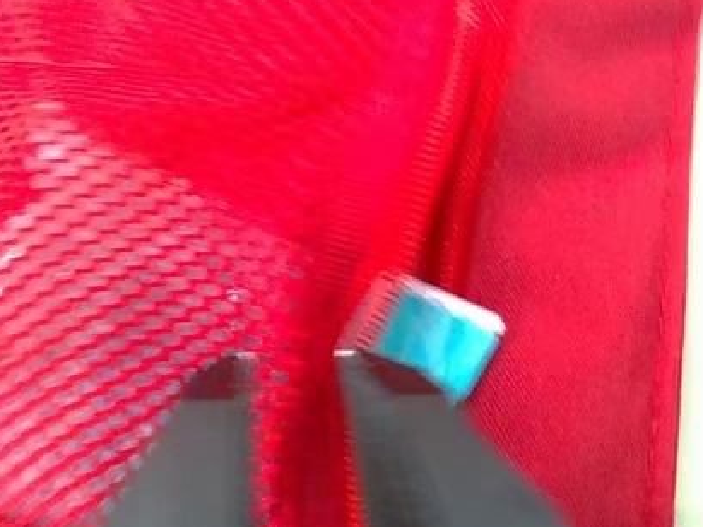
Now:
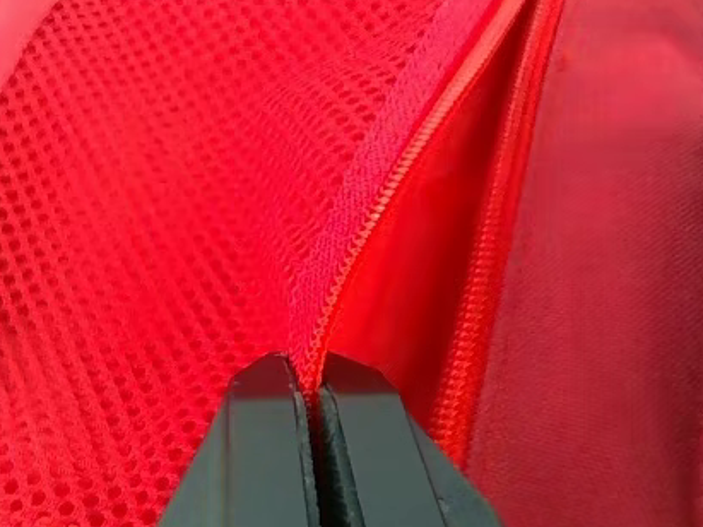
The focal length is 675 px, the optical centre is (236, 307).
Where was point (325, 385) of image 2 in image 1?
on the gripper
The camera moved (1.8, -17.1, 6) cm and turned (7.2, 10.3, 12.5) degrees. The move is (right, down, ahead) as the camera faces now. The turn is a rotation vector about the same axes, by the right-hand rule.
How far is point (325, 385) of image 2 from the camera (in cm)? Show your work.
Same point in image 1: it moves with the camera, so can't triangulate
Estimated depth ≈ 8.0 cm
